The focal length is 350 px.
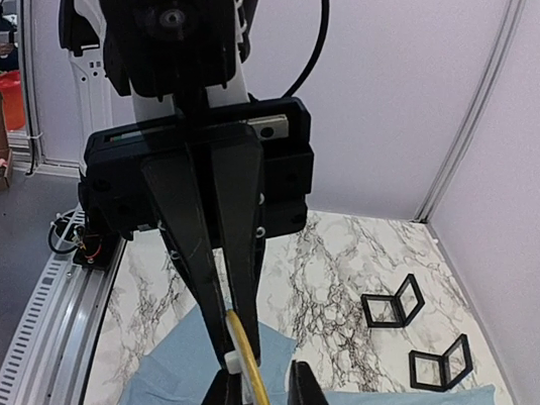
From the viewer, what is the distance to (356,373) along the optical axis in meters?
0.481

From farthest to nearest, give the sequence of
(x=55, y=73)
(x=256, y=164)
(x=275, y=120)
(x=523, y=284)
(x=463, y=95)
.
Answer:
(x=463, y=95), (x=55, y=73), (x=523, y=284), (x=275, y=120), (x=256, y=164)

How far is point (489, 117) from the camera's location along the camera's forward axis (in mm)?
702

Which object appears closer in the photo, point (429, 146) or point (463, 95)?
point (463, 95)

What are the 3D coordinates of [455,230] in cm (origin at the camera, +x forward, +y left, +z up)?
(78.6, -46.5, -6.9)

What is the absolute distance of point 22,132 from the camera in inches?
31.83

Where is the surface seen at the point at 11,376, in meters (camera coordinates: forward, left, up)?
(0.339, 0.348, -0.236)

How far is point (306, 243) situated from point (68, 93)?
24.07 inches

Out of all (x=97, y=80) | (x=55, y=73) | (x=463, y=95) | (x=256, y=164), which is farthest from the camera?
(x=463, y=95)

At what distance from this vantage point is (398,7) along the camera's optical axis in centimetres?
61.2

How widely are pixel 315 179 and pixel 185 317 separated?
18.82 inches

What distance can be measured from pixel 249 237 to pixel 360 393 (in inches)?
17.69

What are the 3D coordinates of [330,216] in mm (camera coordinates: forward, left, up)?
(800, -140, -33)

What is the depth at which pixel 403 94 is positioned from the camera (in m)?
0.727

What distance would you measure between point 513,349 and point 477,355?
0.260 ft

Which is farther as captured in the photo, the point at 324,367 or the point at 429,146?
the point at 429,146

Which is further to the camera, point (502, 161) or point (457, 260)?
point (457, 260)

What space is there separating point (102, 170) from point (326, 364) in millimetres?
467

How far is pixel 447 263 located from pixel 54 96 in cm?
99.8

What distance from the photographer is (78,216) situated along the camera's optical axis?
620 mm

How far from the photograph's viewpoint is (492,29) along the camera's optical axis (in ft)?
2.089

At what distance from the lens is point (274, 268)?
2.066 feet

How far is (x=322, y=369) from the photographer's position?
1.567 feet
